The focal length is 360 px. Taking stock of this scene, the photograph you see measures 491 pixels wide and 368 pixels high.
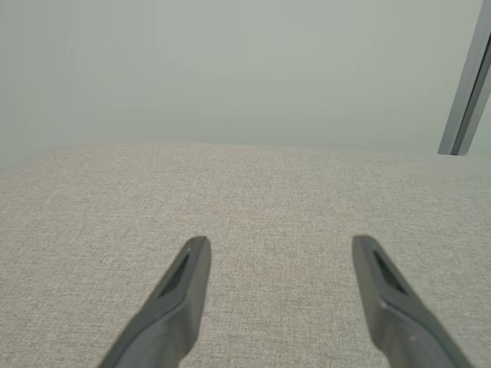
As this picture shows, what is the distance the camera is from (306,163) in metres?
0.395

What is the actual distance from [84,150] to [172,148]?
105 millimetres

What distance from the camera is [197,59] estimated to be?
0.666 meters

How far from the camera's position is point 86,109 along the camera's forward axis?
2.415ft

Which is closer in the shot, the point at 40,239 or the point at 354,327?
the point at 354,327

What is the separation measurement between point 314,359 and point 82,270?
0.166 meters

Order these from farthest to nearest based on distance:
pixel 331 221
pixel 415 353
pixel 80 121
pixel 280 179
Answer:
1. pixel 80 121
2. pixel 280 179
3. pixel 331 221
4. pixel 415 353

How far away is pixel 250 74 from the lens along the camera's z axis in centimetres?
66.6

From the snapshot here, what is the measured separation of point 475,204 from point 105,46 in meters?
0.635

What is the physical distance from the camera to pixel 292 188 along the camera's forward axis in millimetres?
335

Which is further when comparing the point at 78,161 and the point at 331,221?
the point at 78,161

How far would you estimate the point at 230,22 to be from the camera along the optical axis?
0.628 m

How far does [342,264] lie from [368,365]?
0.249ft

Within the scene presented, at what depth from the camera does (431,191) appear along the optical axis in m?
0.321

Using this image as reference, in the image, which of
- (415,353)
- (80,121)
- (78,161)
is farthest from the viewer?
(80,121)

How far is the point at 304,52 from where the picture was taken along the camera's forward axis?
0.636 meters

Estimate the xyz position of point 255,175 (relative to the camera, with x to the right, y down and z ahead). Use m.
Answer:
(0.011, -0.008, 0.366)

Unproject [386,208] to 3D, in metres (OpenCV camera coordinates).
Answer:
(0.123, 0.021, 0.298)

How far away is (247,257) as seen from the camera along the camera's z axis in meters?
0.250

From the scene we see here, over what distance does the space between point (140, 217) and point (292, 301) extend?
150mm

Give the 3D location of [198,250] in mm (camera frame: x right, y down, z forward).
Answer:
(-12, 18, 97)

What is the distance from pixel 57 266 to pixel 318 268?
17.8cm

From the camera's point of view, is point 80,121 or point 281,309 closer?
point 281,309
